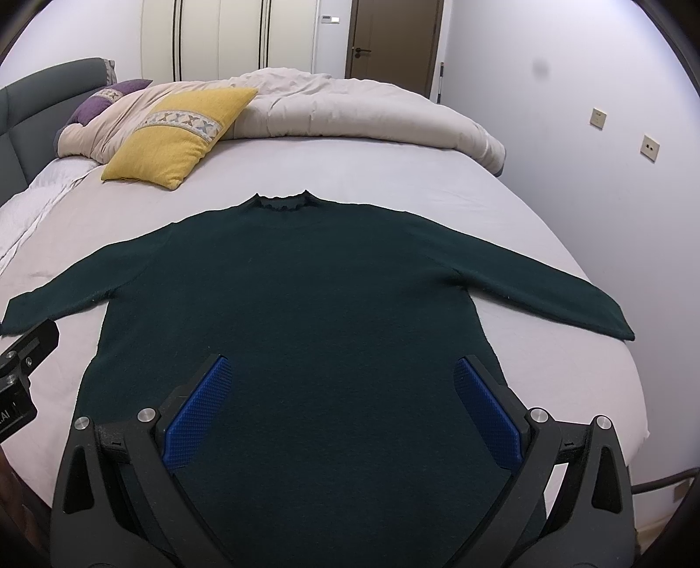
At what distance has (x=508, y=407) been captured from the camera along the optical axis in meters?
0.072

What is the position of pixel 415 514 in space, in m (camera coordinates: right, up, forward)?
(0.072, -0.217, 0.185)

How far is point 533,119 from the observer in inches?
41.13

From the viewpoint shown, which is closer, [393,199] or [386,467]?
[386,467]

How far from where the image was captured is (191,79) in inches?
63.19

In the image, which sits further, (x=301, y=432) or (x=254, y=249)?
(x=254, y=249)

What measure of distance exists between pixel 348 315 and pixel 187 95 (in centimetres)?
90.7

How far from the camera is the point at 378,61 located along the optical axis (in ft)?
6.581

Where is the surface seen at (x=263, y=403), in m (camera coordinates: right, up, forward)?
(-0.080, -0.118, 0.254)

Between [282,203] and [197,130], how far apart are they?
41.7 cm

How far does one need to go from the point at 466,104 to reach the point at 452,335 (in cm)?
234.1

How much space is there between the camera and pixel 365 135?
81.1 centimetres

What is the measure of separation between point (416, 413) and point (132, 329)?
364 millimetres

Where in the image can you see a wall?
(613, 174)

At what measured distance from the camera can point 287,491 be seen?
195mm

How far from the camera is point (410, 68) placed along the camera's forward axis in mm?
2040

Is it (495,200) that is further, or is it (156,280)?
(495,200)

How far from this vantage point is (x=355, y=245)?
41.9 cm
